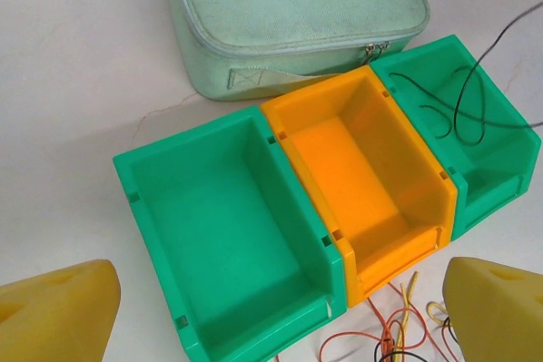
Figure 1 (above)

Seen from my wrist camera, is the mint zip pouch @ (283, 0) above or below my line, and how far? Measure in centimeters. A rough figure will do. 5 cm up
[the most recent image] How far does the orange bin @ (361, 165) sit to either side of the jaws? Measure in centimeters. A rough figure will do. 9 cm to the right
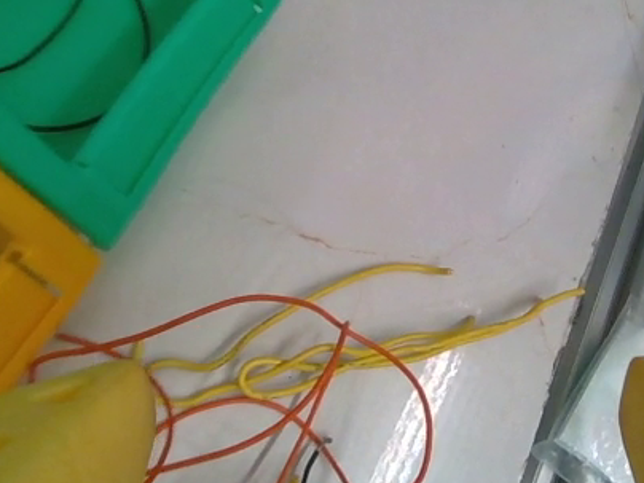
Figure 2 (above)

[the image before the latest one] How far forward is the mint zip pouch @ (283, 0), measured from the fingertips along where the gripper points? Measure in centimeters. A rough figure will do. 30 cm
